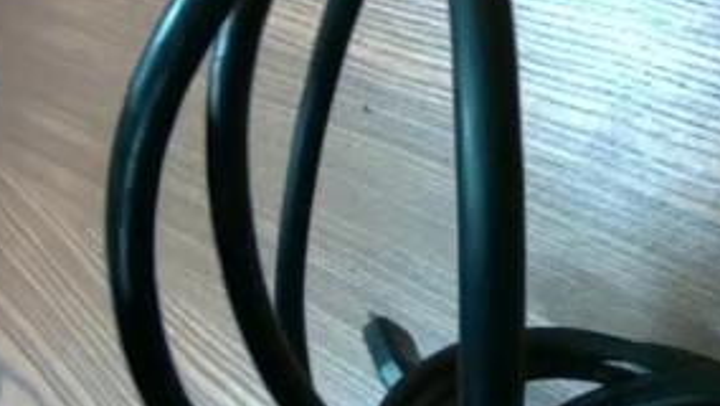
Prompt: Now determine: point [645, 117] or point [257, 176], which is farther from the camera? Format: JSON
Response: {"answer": "point [257, 176]"}

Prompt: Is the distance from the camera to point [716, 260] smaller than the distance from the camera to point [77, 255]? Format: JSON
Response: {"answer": true}

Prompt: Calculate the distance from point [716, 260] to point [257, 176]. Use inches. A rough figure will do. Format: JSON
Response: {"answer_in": 7}

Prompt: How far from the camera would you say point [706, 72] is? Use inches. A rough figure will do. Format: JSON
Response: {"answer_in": 8}

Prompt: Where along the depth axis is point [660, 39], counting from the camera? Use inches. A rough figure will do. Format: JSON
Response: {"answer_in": 8}

